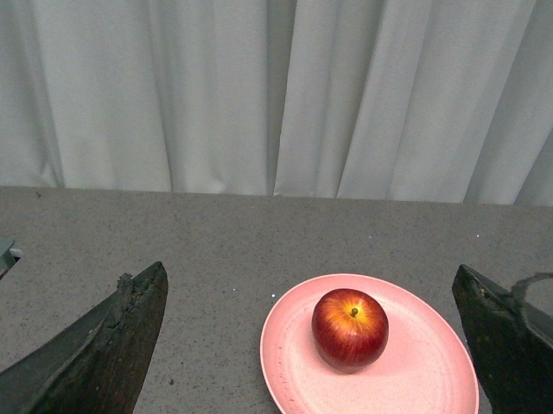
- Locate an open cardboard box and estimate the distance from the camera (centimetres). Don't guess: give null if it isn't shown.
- null
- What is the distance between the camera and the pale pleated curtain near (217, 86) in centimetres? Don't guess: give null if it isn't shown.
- 57.0 cm
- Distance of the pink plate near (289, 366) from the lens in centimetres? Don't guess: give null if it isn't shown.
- 36.9 cm
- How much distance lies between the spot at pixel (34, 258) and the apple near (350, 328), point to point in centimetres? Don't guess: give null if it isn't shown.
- 46.2 cm
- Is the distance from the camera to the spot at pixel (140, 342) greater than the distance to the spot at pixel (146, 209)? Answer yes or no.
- no
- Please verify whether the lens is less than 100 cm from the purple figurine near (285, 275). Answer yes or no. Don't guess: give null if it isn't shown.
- null
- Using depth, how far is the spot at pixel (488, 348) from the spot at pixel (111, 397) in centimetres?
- 8.8 cm
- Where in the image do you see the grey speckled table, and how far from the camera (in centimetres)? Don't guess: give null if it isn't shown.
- (217, 237), 56.5 cm
